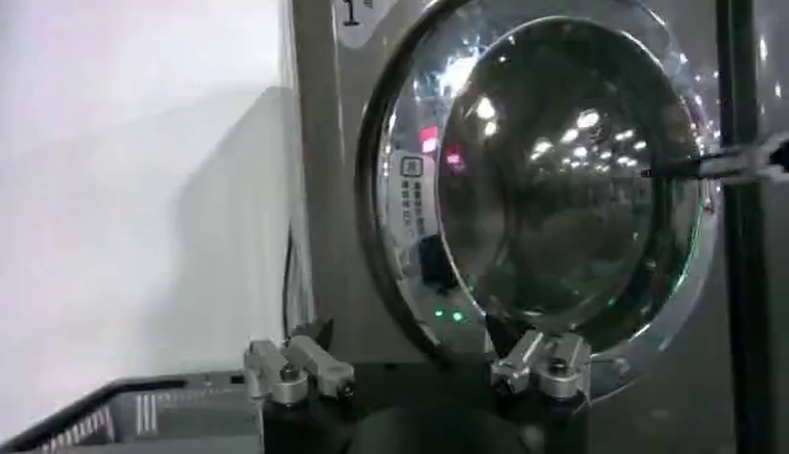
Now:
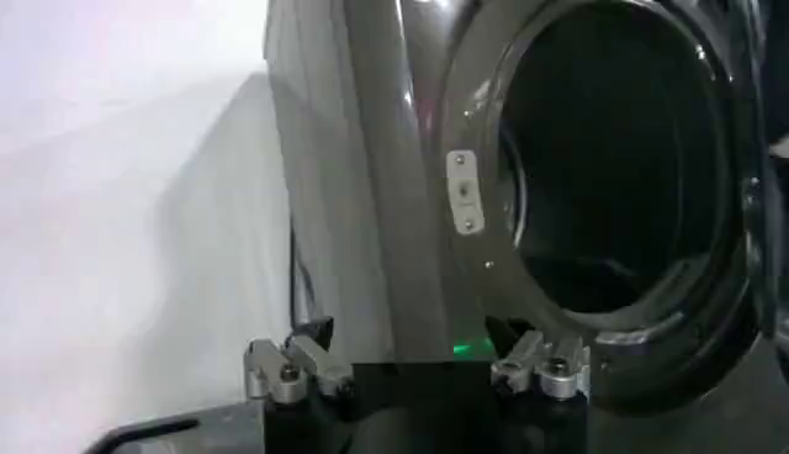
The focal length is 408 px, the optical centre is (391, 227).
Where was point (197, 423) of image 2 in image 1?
[185, 384]
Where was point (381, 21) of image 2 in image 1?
[322, 63]
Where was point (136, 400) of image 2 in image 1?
[141, 363]
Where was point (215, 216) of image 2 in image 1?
[224, 210]
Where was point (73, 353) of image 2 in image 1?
[93, 316]
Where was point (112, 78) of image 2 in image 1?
[150, 85]
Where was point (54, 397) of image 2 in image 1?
[75, 352]
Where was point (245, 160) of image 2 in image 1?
[256, 163]
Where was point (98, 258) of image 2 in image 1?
[122, 237]
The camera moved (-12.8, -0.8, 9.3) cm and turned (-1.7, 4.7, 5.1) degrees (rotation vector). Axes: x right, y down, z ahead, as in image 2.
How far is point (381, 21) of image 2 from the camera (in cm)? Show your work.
Same point in image 1: (322, 63)
Lens distortion: small
Corrected for the turn = (322, 63) rotated by (1.7, -4.7, -5.1) degrees = (271, 54)
Shift in x = 271 − 381 = -110 px
Pixels from centre = 271 − 391 = -120 px
Depth = (focal length × move right − pixels from centre × move ahead) ÷ shift = (408 × (-12.8) − (-120) × 9.3) ÷ (-110) = (-5222.4 − (-1116)) ÷ (-110) = -4106.4 ÷ (-110) = 37.3 cm
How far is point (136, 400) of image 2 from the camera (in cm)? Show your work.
Same point in image 1: (141, 363)
Lens distortion: small
Corrected for the turn = (141, 363) rotated by (1.7, -4.7, -5.1) degrees = (109, 381)
Shift in x = 109 − 136 = -27 px
Pixels from centre = 109 − 391 = -282 px
Depth = (focal length × move right − pixels from centre × move ahead) ÷ shift = (408 × (-12.8) − (-282) × 9.3) ÷ (-27) = (-5222.4 − (-2622.6)) ÷ (-27) = -2599.8 ÷ (-27) = 96.3 cm
